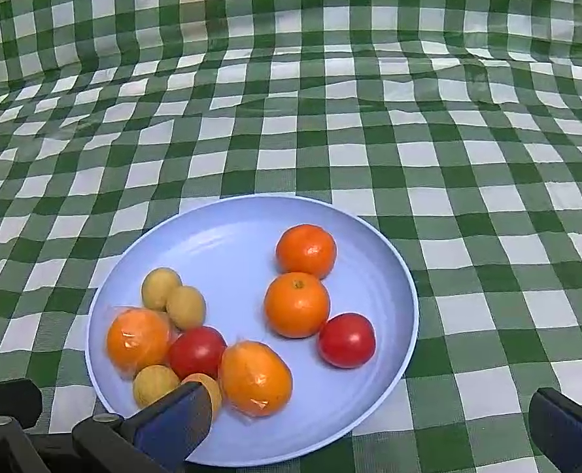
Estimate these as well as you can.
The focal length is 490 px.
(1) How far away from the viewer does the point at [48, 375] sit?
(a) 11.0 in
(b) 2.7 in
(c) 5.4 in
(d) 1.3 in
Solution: a
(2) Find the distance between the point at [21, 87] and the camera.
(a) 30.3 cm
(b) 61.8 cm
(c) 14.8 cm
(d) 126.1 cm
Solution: b
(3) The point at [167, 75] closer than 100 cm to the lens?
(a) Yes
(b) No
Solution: a
